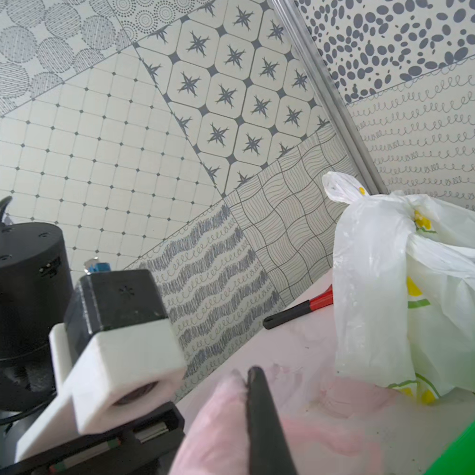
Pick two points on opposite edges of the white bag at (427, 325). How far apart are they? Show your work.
True size ≈ 20.4 cm
Edges: (405, 392), (466, 209)
Apparent size = sqrt((466 - 405)^2 + (392 - 209)^2) = 193 px
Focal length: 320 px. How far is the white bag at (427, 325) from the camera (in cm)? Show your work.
Distance = focal length * true size / apparent size = 320 * 20.4 / 193 = 33.8 cm
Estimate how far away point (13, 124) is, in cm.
56.8
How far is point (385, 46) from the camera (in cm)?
55.1
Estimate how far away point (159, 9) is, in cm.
62.8
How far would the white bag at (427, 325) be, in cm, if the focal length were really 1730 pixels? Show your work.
Distance = focal length * true size / apparent size = 1730 * 20.4 / 193 = 182.9 cm
